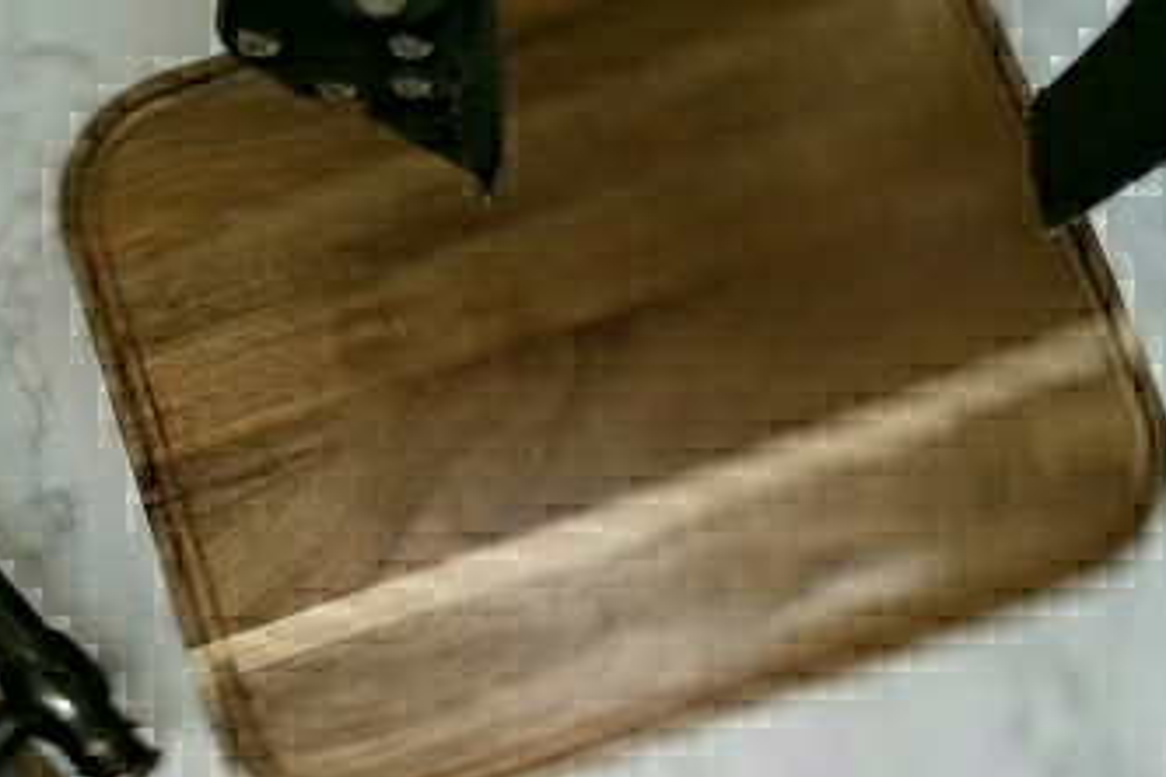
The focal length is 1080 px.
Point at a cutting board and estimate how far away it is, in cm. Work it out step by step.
Pixel: (611, 439)
Endpoints: (508, 60), (735, 704)
Apparent size = sqrt((735 - 508)^2 + (704 - 60)^2) = 683 px
Actual size: about 27.5 cm
Depth = focal length * actual size / apparent size = 1080 * 27.5 / 683 = 43.5 cm
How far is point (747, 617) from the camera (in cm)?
42.0
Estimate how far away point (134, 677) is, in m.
0.42
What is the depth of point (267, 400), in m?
0.43
